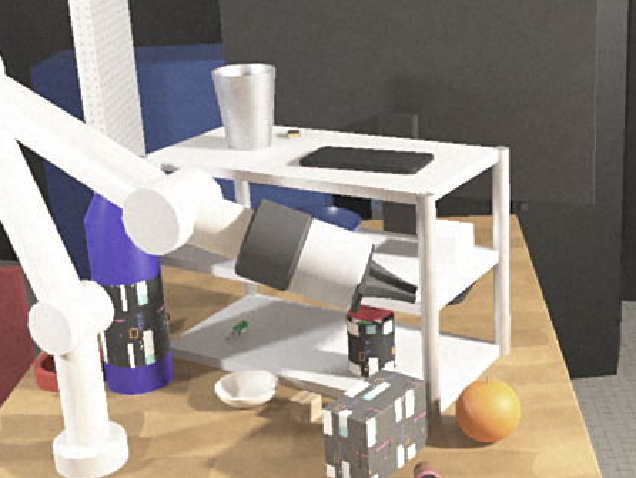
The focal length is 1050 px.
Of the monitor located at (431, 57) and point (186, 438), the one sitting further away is the monitor located at (431, 57).
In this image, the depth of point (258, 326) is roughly one hundred fifty-four centimetres.
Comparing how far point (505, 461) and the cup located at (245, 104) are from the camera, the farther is the cup located at (245, 104).
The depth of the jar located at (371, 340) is one hundred thirty-four centimetres.
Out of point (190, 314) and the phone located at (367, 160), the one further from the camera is point (190, 314).
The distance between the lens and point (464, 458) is one hundred twenty centimetres.
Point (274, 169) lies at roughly one hundred thirty-two centimetres from the camera.
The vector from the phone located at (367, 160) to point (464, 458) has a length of thirty-eight centimetres.
